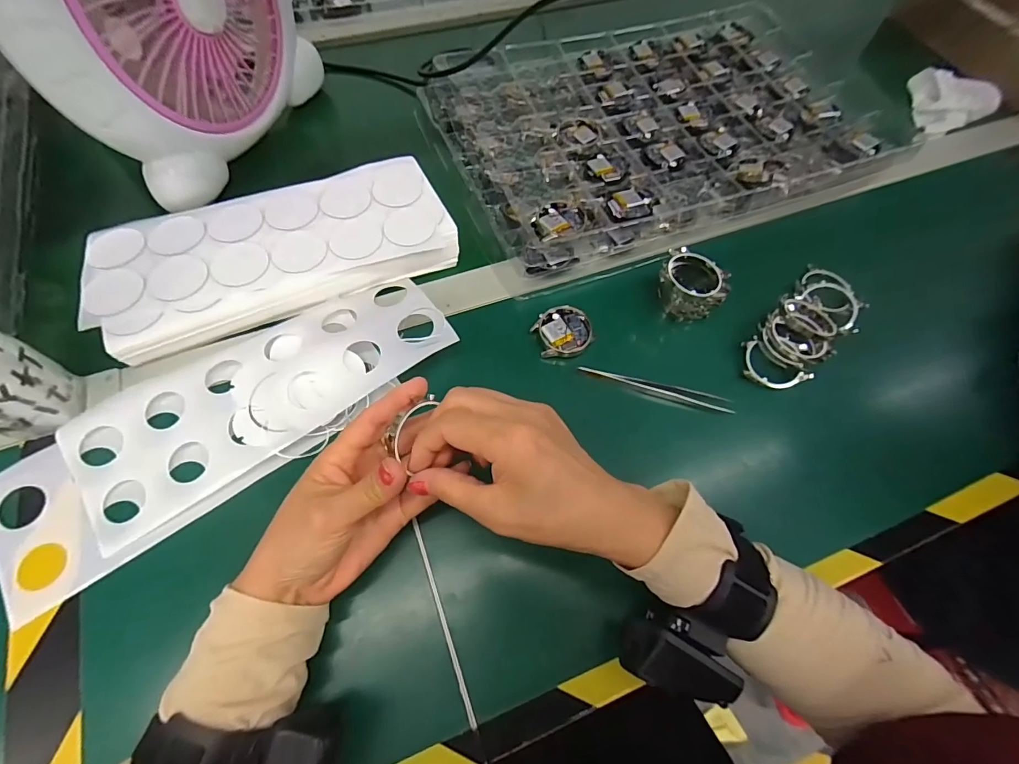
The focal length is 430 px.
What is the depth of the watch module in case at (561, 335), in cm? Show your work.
Endpoints: (530, 331), (593, 331)
Real size ≈ 5.4 cm
Size in the image = 593 − 530 = 63 px
Distance from the camera = focal length × real size ÷ size in the image = 430 × 5.4 ÷ 63 = 36.9 cm
